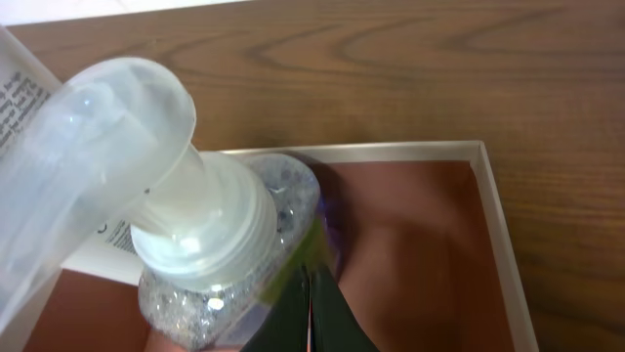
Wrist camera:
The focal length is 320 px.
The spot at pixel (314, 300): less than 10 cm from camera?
yes
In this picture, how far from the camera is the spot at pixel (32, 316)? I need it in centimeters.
13.8
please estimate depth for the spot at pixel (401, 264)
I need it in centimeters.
19.1
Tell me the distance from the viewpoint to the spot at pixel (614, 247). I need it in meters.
0.177
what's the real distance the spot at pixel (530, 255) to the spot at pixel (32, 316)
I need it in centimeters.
25.5
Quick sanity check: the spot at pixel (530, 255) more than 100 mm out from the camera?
yes
